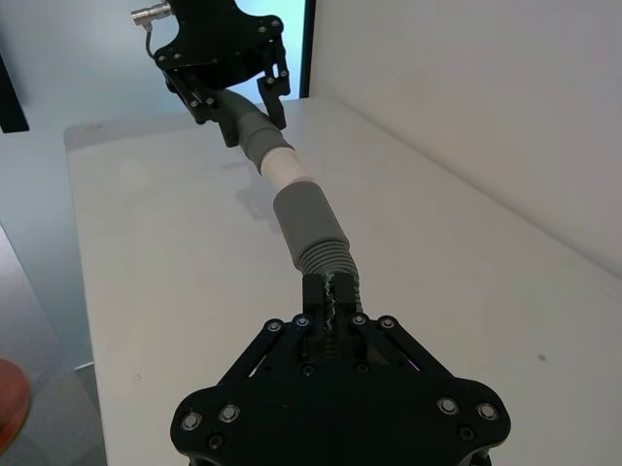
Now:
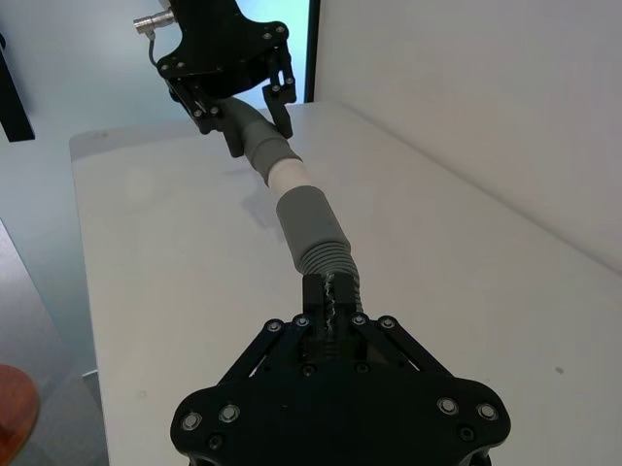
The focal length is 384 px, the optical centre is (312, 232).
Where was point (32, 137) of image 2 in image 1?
[26, 128]
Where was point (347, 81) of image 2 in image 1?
[342, 77]
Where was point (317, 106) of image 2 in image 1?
[312, 101]
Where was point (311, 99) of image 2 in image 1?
[306, 94]
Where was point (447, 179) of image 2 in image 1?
[438, 174]
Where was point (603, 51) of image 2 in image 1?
[589, 51]
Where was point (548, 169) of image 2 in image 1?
[536, 165]
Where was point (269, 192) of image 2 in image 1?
[263, 185]
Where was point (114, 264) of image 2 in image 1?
[109, 253]
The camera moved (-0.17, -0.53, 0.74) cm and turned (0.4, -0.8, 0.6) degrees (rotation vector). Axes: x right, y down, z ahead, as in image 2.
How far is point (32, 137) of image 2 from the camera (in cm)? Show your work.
Match in image 1: (26, 128)
Lens distortion: small
With the camera's turn undone = (26, 128) rotated by (-0.4, 0.8, -0.6) degrees = (34, 135)
Disparity in x = 34 - 32 = 2 px, too small to triangulate
Depth: about 71.3 cm
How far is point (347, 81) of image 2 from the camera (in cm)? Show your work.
Match in image 1: (342, 77)
Lens distortion: small
With the camera's turn undone = (342, 77) rotated by (-0.4, 0.8, -0.6) degrees = (346, 80)
Disparity in x = 346 - 347 = -1 px, too small to triangulate
Depth: about 68.0 cm
